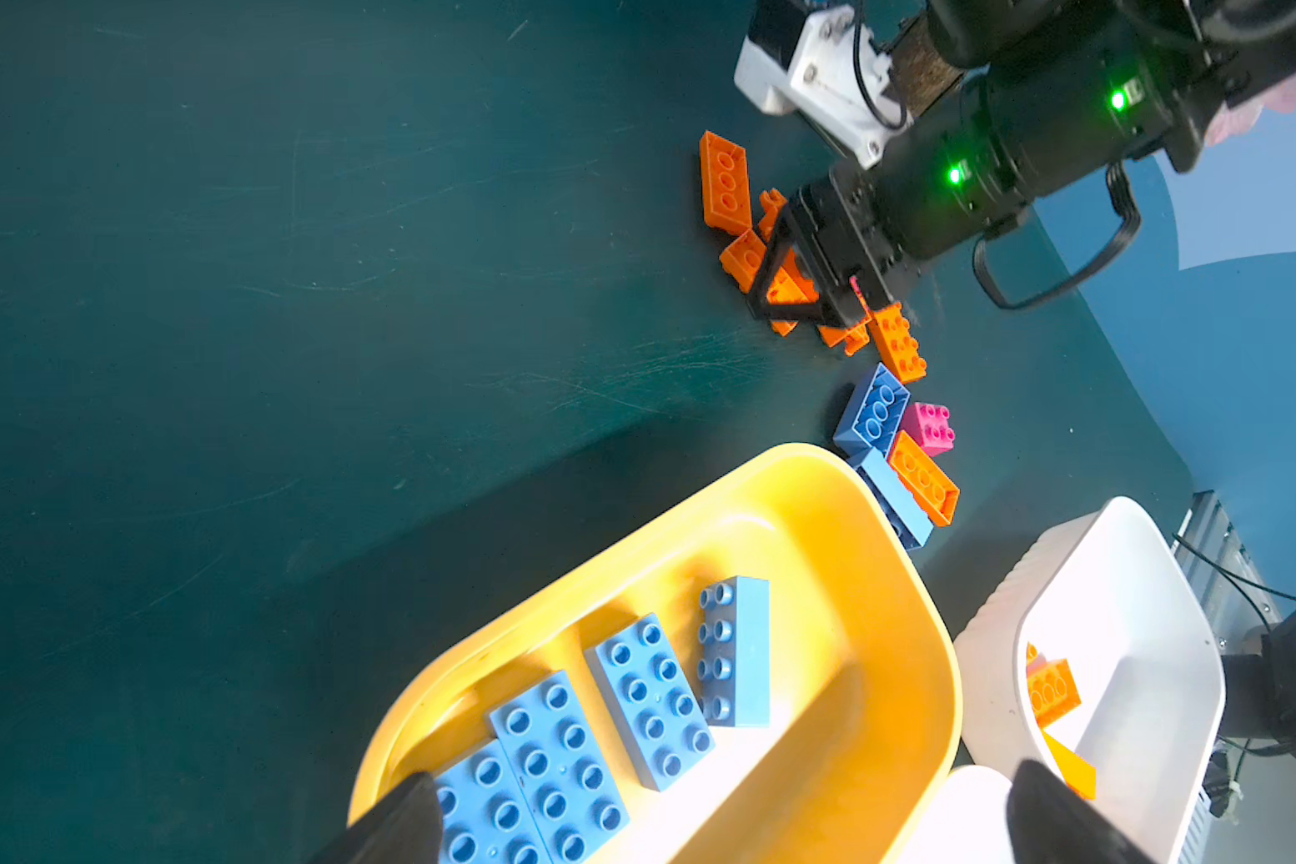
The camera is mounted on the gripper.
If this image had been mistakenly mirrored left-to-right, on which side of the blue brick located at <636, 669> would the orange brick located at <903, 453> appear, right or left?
left
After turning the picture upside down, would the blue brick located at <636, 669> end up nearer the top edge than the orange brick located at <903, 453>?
yes
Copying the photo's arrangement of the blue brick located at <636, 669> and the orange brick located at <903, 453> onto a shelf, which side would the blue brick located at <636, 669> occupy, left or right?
left
